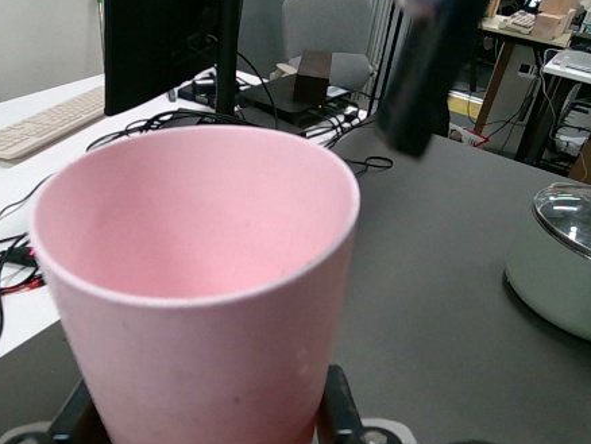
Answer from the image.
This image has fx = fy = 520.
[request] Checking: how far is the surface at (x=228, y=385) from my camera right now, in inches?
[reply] 3.8in
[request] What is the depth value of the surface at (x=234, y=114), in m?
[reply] 1.084m
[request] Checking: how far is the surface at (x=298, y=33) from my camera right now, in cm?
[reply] 220.2cm
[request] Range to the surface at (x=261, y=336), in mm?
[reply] 92mm
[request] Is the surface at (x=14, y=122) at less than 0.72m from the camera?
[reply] no
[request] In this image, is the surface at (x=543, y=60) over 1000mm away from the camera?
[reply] yes
